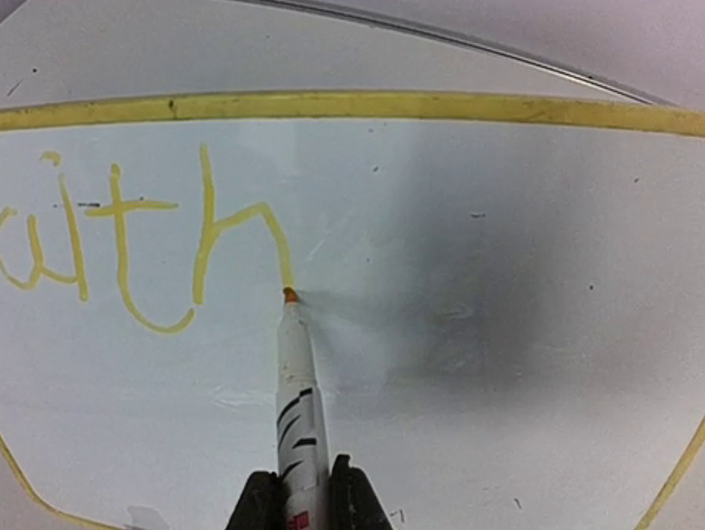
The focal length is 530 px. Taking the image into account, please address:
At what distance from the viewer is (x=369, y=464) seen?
0.597ft

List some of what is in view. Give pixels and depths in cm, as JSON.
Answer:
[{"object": "board", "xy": [530, 303], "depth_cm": 14.0}, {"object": "marker", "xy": [297, 395], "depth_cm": 11.2}]

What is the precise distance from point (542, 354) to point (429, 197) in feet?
0.202

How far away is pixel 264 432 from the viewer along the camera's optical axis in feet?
0.586

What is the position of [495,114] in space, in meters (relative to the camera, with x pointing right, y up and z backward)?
(0.033, 0.034, -0.114)

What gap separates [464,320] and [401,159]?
0.165 ft

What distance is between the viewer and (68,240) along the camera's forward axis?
0.468ft

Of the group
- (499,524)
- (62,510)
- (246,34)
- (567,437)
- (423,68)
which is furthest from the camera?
(246,34)

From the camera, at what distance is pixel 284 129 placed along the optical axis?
120mm

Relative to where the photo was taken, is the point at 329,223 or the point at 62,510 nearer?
the point at 329,223

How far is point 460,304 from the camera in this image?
14.2 cm

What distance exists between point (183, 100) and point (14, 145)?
0.057 meters

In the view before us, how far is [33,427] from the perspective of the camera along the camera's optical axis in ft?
0.648

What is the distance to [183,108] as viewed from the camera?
0.388 feet

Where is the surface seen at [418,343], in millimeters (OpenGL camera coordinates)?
(19, -23, -151)

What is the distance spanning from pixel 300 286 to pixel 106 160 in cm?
6.3

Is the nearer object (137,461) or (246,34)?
(137,461)

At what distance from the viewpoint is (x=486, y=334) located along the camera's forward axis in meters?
0.147
